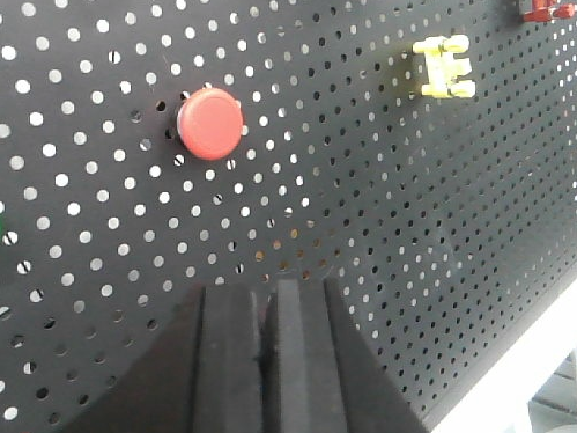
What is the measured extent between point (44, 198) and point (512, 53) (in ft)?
1.403

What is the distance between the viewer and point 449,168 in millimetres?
483

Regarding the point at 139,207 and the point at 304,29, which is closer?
the point at 139,207

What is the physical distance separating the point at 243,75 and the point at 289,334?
0.271 metres

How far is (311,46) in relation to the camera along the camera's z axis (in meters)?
0.373

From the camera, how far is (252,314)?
0.330 feet

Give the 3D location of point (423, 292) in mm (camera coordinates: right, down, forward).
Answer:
(111, 62, 484)

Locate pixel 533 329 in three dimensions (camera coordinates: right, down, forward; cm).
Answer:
(24.8, 11.3, 60.7)

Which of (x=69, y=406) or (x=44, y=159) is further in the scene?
(x=69, y=406)

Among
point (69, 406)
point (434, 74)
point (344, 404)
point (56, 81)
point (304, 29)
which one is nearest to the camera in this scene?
point (344, 404)

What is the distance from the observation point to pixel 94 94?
285mm

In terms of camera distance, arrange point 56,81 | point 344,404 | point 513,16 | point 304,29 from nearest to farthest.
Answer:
point 344,404, point 56,81, point 304,29, point 513,16

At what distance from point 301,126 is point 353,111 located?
50 mm

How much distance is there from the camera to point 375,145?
1.396 ft

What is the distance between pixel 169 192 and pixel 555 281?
18.50 inches

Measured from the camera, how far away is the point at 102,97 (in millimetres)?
288

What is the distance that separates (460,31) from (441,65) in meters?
0.083

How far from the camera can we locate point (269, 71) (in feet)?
1.162

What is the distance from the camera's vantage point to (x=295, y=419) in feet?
0.248

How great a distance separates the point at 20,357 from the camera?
28.3cm

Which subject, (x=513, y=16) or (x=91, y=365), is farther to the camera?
(x=513, y=16)

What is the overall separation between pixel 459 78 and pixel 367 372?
1.420ft

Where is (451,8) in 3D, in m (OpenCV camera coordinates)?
(0.132, -0.168, 0.460)
